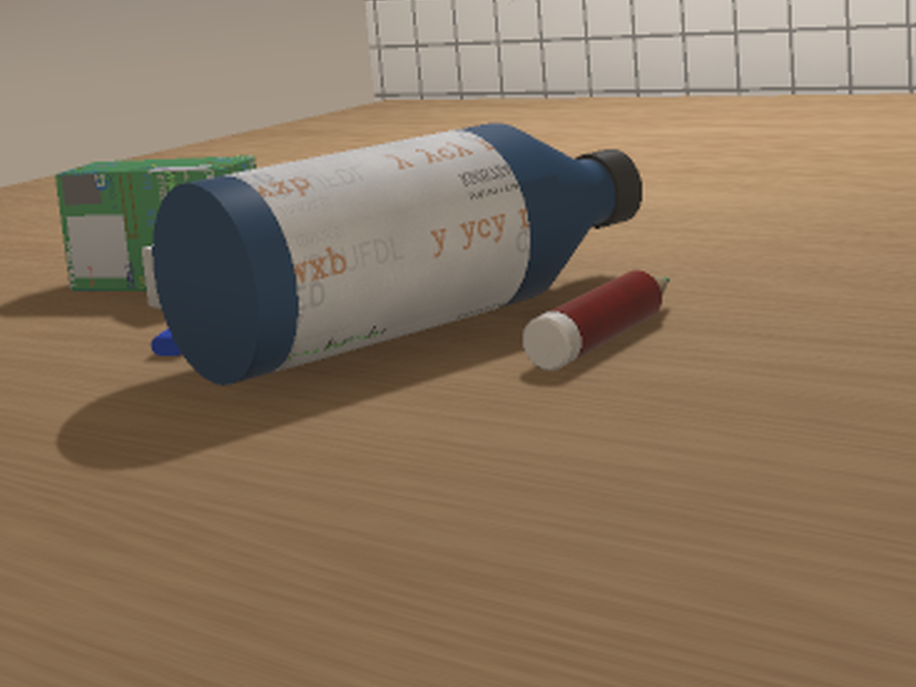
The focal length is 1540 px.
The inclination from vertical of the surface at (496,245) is 4 deg.
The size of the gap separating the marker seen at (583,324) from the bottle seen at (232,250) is 24 millimeters.
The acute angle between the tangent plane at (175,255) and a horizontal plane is 90 deg.
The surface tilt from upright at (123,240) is 0 deg.
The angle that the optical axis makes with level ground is 15 deg.
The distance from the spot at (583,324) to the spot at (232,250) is 115 millimeters.
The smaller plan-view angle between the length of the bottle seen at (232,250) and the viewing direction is 52 deg.
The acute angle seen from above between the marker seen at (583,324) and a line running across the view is 57 deg.
